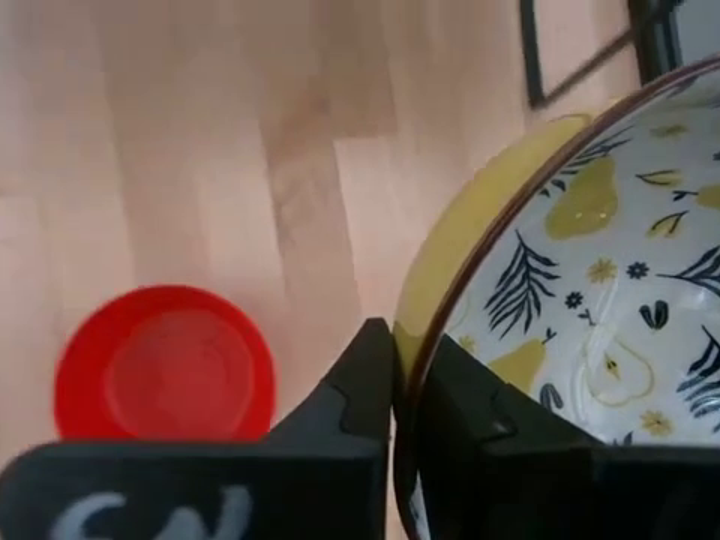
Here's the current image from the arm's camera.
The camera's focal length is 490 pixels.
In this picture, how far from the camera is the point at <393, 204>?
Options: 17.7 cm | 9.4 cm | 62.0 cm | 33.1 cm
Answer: 33.1 cm
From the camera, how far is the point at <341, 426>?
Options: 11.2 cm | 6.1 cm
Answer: 6.1 cm
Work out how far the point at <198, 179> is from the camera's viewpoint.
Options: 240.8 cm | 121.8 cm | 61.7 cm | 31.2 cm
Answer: 31.2 cm
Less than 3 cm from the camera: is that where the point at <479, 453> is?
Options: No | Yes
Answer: No
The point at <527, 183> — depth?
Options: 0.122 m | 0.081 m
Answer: 0.081 m
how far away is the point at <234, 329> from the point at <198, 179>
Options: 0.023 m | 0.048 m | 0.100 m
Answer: 0.100 m
